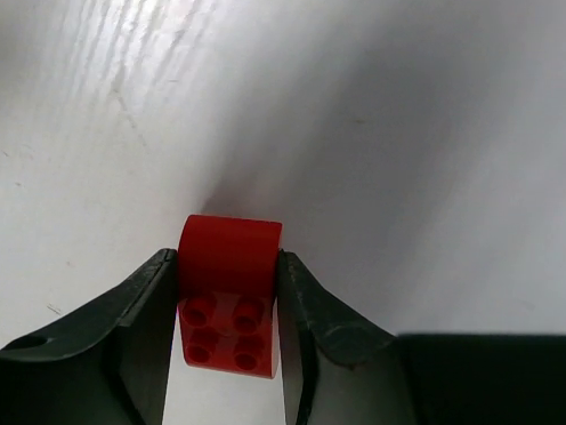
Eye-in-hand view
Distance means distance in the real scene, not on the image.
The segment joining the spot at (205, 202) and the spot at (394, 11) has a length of 8.5cm.
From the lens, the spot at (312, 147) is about 15.1cm away.
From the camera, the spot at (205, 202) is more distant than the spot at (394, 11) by 2.7cm.
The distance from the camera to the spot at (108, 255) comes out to 16.9cm.
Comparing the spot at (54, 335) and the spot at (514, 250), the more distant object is the spot at (514, 250).
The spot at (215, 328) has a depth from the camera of 14.8cm.
